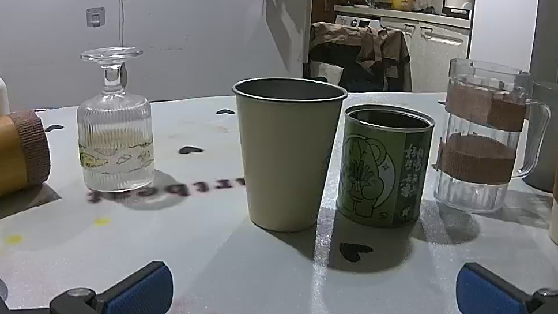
**Question:** If the picture were mirrored horizontally, on which side of the beige cup seen at (287, 118) would the green can seen at (387, 141) show up, right or left?
a) right b) left
**Answer:** b

**Question:** If the beige cup seen at (287, 118) should be pushed toward the green can seen at (387, 141), do the fingers go on its right or left side in the camera image?
a) right b) left
**Answer:** b

